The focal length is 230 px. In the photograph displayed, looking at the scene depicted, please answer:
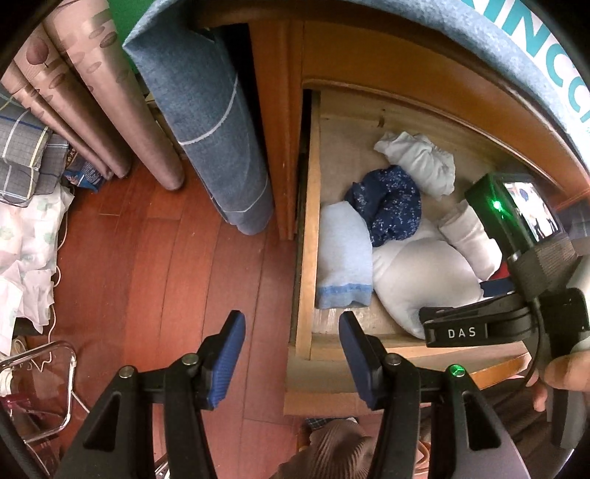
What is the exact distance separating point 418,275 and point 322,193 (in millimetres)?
134

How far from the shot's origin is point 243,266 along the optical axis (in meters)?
0.488

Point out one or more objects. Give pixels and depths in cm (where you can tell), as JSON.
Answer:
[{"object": "brown curtain", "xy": [95, 91]}, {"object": "red wood floor", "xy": [147, 258], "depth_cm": 49.3}, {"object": "rolled blue rug", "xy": [207, 121], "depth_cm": 9.8}, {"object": "wooden drawer", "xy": [308, 221], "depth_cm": 17.1}]

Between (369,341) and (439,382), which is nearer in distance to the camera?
(439,382)

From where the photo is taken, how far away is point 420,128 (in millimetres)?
252

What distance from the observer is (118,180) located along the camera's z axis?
0.544 metres

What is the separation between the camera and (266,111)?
0.478 feet

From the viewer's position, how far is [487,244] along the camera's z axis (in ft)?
0.615

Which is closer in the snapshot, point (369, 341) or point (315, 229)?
point (369, 341)

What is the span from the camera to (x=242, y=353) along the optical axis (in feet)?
1.478

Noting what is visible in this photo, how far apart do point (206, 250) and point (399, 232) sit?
0.416m

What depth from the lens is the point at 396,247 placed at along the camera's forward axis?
0.712ft

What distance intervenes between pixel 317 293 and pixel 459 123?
185 millimetres

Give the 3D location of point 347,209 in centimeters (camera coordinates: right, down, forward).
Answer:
(5.0, -3.8, 19.8)

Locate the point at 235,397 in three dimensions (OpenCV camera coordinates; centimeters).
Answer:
(-12.8, 32.6, 42.9)

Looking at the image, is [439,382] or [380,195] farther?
[380,195]

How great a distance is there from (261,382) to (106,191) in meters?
0.723

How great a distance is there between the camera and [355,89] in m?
0.119
